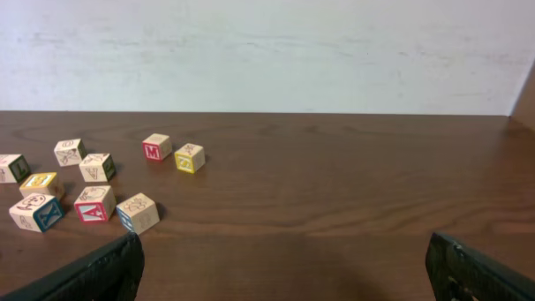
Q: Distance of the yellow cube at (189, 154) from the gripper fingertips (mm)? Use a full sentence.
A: Distance from the claw tips to the yellow cube at (189, 154) is estimated at 339 mm.
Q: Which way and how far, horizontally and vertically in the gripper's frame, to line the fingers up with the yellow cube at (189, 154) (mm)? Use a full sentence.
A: The sideways and vertical offset from the gripper's axis to the yellow cube at (189, 154) is 131 mm left and 100 mm down.
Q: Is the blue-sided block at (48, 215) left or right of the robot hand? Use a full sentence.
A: The blue-sided block at (48, 215) lies to the gripper's left.
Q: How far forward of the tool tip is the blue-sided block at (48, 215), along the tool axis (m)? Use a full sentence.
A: The approach depth from the fingertips to the blue-sided block at (48, 215) is about 0.182 m.
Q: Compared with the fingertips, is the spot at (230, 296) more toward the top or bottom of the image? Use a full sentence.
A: The spot at (230, 296) is closer to the bottom edge than the fingertips.
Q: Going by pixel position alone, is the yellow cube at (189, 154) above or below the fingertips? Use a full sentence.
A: The yellow cube at (189, 154) appears above the fingertips in the picture.
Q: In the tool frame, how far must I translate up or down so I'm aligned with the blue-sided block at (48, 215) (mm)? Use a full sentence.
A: The TCP, moving up or down in the gripper's frame to center on the blue-sided block at (48, 215), needs to go 122 mm down.
